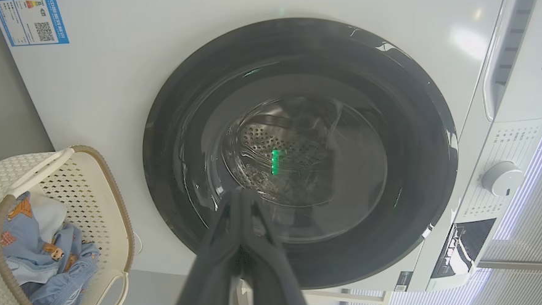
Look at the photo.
What's the camera depth reading for the door at (163, 145)?
17.9 inches
Estimate the real-world distance between the door at (163, 145) and the point at (23, 44).
10.1 inches
Which is at a greater distance from the camera, the point at (221, 123) or the point at (174, 47)?
The point at (221, 123)
Which is further off, the point at (56, 268) or the point at (395, 66)?
The point at (56, 268)
Say which is more distant from the camera: the point at (296, 143) or the point at (369, 66).
The point at (296, 143)
